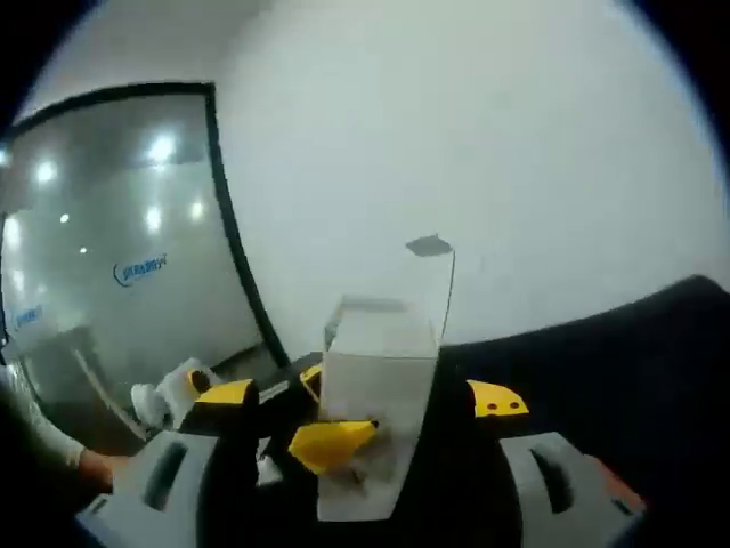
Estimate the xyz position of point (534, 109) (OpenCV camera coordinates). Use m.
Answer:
(0.302, -0.293, 0.269)

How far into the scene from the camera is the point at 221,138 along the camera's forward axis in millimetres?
868

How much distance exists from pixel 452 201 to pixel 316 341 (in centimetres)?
60.7

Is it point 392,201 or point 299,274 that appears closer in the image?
point 392,201

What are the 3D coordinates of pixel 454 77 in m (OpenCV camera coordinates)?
(0.178, -0.389, 0.331)

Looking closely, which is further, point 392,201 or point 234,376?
point 234,376

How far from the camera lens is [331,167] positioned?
555 millimetres

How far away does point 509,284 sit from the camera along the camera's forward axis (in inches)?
15.41

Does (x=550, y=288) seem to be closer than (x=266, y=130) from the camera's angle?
Yes

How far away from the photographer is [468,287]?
1.453 ft

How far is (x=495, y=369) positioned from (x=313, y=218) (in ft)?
1.834

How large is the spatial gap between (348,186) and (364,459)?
53.7 cm

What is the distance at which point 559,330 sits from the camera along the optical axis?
1.070 feet

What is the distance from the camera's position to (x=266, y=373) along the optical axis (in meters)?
0.900

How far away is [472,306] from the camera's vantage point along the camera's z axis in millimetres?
447

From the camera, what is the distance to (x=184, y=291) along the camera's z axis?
28.52 inches

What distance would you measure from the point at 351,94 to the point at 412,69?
0.536ft
